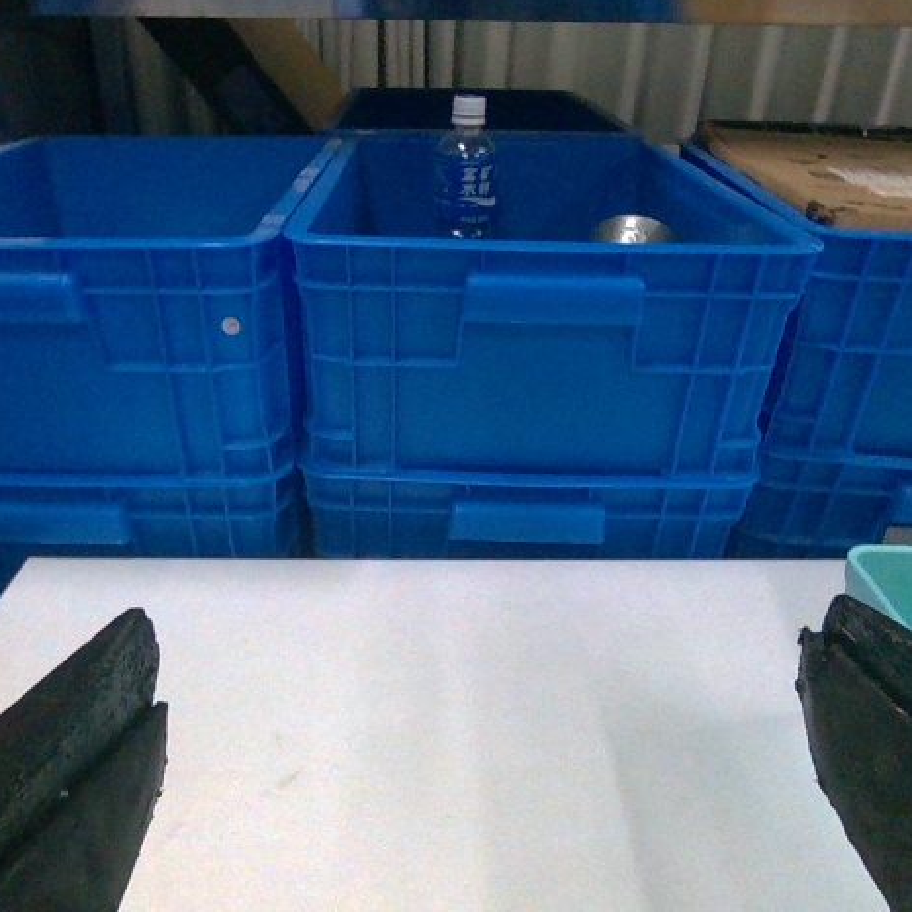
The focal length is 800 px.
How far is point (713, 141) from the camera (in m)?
0.789
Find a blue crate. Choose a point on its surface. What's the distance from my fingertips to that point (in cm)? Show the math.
Where the fingertips would meet: at (486, 638), depth ≈ 10.0 cm
Blue crate: at (539, 349), depth ≈ 48.5 cm
Ahead = object depth − fingertip depth = 48.5 − 10.0 = 38.5 cm
Right of the fingertips ≈ 6.6 cm
Down from the fingertips ≈ -9.0 cm
Total distance = √(ahead² + right² + down²) = √(38.5² + 6.6² + (-9.0)²) = 40.1 cm
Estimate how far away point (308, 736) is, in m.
0.408
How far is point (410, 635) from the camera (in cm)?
47.3
